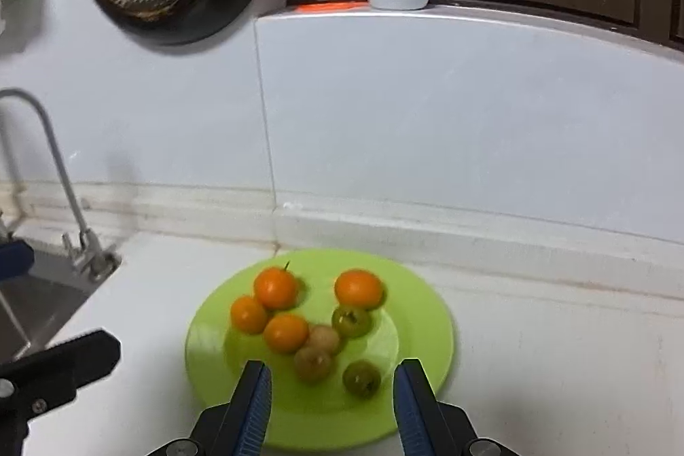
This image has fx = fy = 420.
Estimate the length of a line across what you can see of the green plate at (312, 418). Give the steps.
Physical size: about 21.3 cm
Opposite edges: (185, 349), (453, 349)
Size in pixels = 453 - 185 = 268 px
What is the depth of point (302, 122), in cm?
38.4
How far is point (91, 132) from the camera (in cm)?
46.1
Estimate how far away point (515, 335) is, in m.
0.34
